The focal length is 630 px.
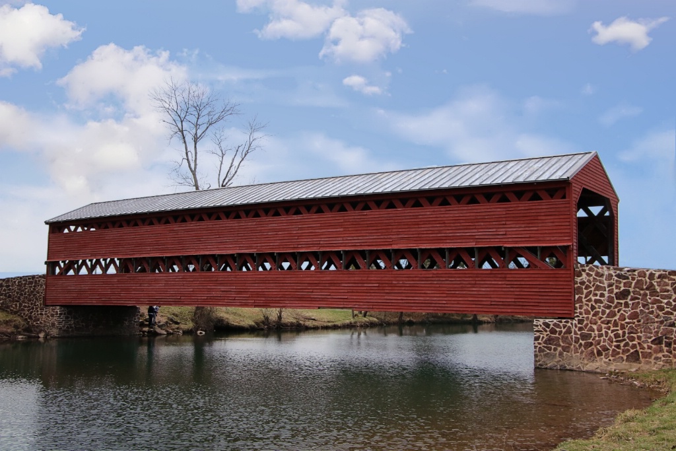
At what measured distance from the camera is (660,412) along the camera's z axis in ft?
40.2

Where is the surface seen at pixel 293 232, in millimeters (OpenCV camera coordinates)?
(-1637, 267, 23234)

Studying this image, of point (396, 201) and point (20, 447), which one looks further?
point (396, 201)

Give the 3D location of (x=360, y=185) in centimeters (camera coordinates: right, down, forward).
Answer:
(82, -143, 2289)

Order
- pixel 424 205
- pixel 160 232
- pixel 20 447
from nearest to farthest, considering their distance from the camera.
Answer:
pixel 20 447 < pixel 424 205 < pixel 160 232

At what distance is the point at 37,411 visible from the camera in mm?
14359

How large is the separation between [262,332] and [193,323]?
4.13 metres

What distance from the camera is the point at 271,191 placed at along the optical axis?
25.4 metres

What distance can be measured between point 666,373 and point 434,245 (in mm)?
7460

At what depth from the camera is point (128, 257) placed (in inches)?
1111

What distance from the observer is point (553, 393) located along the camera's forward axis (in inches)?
626

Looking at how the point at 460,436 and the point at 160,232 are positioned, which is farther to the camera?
the point at 160,232

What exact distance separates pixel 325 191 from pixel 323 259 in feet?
8.31

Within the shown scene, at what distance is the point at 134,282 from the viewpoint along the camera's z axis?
91.5 feet

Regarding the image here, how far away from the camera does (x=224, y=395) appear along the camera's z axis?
1655 cm

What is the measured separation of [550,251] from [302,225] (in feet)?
28.3

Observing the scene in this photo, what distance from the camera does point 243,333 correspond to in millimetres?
36875

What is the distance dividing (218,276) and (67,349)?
25.4 feet

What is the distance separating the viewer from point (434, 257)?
68.2 ft

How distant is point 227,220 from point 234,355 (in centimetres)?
542

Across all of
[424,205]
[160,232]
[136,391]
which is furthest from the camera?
[160,232]

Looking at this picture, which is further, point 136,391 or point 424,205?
point 424,205

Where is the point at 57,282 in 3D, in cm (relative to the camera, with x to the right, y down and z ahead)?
(-1377, 279, 3108)
